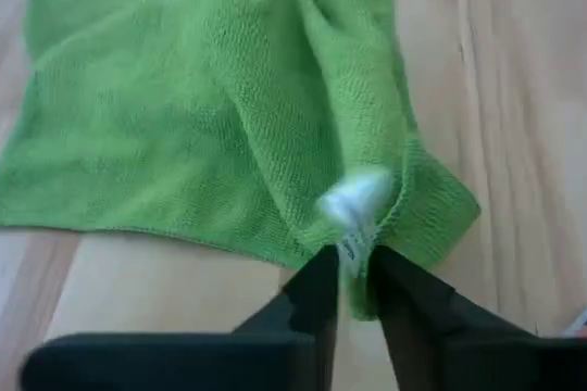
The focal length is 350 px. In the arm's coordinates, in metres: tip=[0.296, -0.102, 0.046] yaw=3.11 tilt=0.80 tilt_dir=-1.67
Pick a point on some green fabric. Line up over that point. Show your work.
Green fabric: at (209, 104)
Where the gripper would land: (338, 295)
Error right in the image ≈ -0.067 m
Error up in the image ≈ 0.089 m
Image right, in the arm's axes = (cos(yaw), sin(yaw)) = (cos(3.11), sin(3.11)) = (-1.000, 0.032)
Image up, in the arm's axes = (-sin(yaw), cos(yaw)) = (-0.032, -1.000)
Move = error right × image right + error up × image up = -0.067 × (-1.000, 0.032) + 0.089 × (-0.032, -1.000) = (0.064, -0.091) m
Target = tip + move = (0.296, -0.102) + (0.064, -0.091) = (0.360, -0.193) m
Length of the move = √(0.064² + (-0.091)²) = 0.111 m
Lined up already (within 0.02 m)? 0.111 ≥ 0.02, so no
